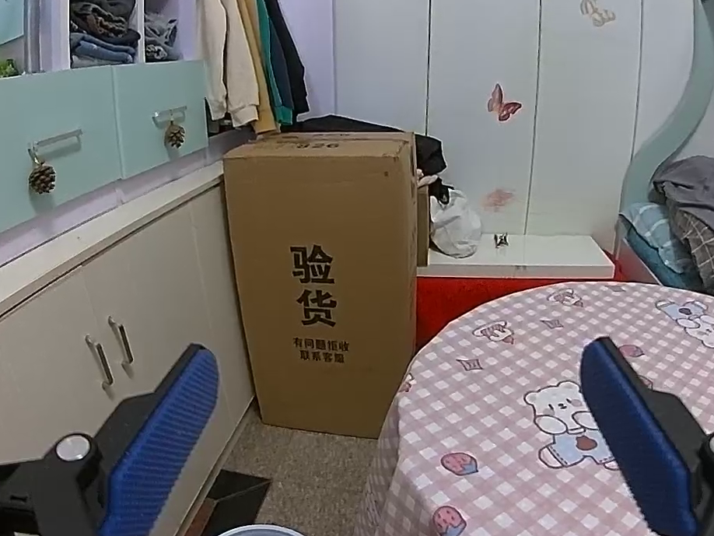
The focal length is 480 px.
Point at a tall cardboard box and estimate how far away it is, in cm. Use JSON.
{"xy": [321, 209], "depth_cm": 109.2}
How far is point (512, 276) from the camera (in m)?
1.513
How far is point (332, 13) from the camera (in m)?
1.579
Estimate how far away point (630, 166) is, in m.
1.662
